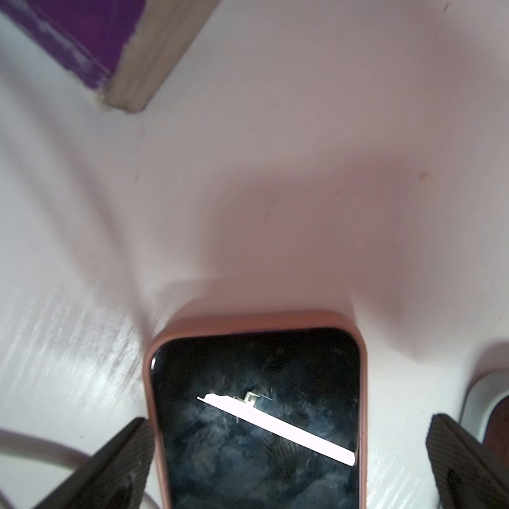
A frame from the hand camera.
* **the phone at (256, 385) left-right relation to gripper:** left
